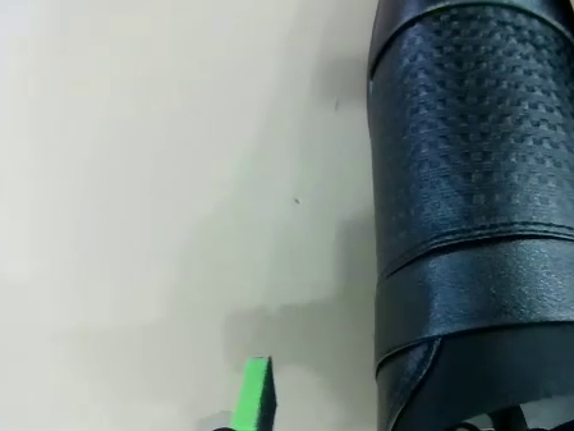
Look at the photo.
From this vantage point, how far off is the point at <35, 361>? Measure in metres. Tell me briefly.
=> The point at <35, 361> appears at a camera distance of 0.211 metres.
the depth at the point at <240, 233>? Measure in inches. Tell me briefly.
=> The distance from the camera to the point at <240, 233> is 7.4 inches.
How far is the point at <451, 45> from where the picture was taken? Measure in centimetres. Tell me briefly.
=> The estimated depth of the point at <451, 45> from the camera is 12.0 centimetres.
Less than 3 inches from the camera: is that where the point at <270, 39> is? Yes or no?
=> No
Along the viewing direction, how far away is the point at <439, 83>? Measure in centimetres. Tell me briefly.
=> The range from the camera to the point at <439, 83> is 12.1 centimetres.
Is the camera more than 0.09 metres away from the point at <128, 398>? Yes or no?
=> Yes
